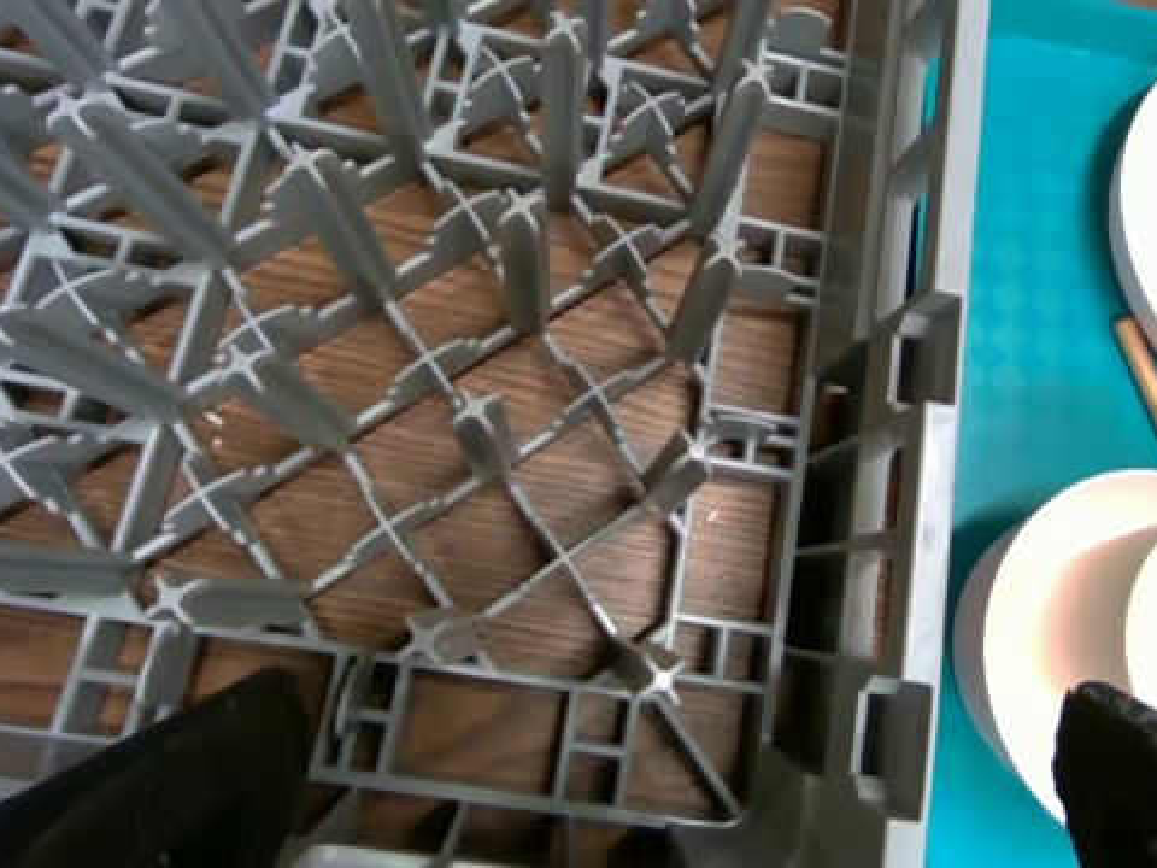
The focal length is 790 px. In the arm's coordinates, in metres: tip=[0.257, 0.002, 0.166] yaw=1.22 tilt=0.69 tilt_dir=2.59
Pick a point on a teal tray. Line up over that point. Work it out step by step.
Teal tray: pixel (1056, 423)
Where the gripper would land: (599, 648)
Gap right in the picture ≈ 0.174 m
Gap up in the picture ≈ 0.086 m
Picture right, in the arm's axes = (cos(yaw), sin(yaw)) = (cos(1.22), sin(1.22)) = (0.344, 0.939)
Picture up, in the arm's axes = (-sin(yaw), cos(yaw)) = (-0.939, 0.344)
Move = gap right × picture right + gap up × picture up = 0.174 × (0.344, 0.939) + 0.086 × (-0.939, 0.344) = (-0.021, 0.193) m
Goal = tip + move = (0.257, 0.002) + (-0.021, 0.193) = (0.236, 0.195) m
Length of the move = √((-0.021)² + 0.193²) = 0.194 m
Lined up to begin with (within 0.02 m)? 0.194 ≥ 0.02, so no
